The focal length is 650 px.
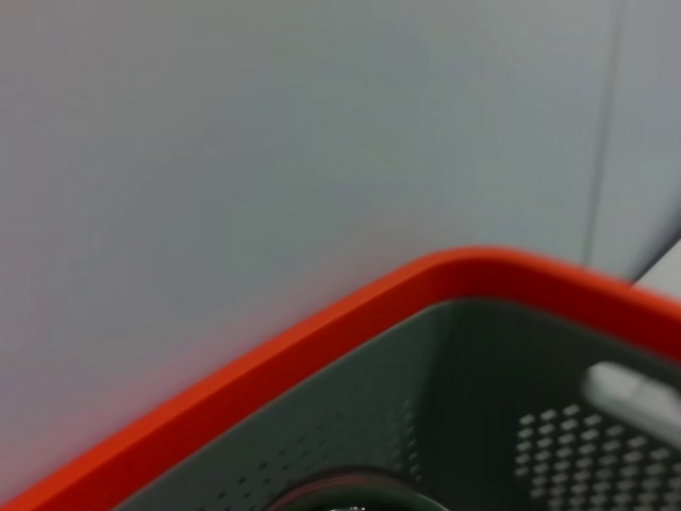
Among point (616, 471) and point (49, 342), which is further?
point (616, 471)

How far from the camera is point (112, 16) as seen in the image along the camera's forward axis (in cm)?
17.6

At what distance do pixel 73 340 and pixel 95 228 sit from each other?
3.6cm

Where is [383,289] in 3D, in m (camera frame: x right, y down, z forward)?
(0.021, 0.013, 0.279)

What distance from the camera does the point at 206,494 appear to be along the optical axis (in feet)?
0.837

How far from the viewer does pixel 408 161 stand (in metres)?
0.287

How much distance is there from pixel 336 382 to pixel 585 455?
0.129 meters

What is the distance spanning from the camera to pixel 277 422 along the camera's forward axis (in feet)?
0.870

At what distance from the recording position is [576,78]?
0.375 meters

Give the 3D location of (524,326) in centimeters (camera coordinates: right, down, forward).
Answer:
(8.7, 3.0, 29.7)

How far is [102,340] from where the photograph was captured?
20.9 cm

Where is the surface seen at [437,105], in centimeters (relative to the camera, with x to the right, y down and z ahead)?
(4.6, -6.8, 28.9)

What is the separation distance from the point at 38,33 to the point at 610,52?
1.127ft

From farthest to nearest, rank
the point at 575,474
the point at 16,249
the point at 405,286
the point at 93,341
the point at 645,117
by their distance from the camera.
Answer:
the point at 645,117
the point at 575,474
the point at 405,286
the point at 93,341
the point at 16,249

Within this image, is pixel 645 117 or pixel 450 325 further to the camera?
pixel 645 117

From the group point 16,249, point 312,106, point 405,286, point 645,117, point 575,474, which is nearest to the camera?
point 16,249

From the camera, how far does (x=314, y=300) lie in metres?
0.275

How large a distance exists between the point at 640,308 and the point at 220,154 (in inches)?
6.76

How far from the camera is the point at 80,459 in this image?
0.219 m

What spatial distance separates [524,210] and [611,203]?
0.432 ft

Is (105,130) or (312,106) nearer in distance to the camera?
(105,130)

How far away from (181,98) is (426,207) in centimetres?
14.4

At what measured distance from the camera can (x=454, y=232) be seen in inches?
13.09
